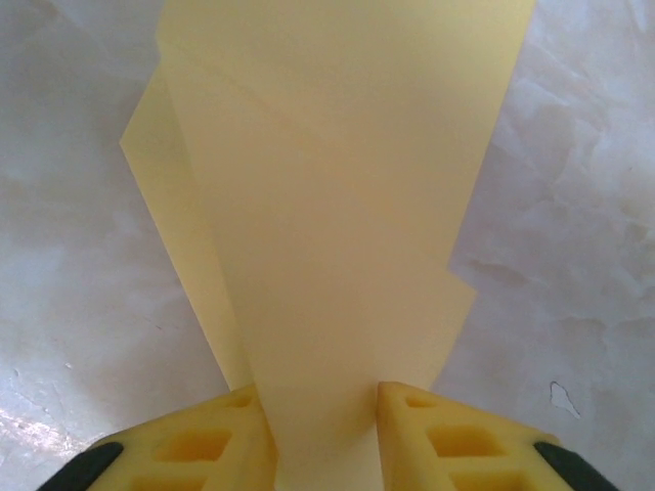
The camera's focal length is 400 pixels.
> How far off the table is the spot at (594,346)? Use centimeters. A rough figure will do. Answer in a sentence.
Relative to the table, the height of the spot at (594,346) is 0 cm.
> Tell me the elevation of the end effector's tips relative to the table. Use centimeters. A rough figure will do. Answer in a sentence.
The fingertips are 2 cm off the table.
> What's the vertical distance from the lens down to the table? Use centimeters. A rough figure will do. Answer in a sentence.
The lens's height over the table is 11 cm.
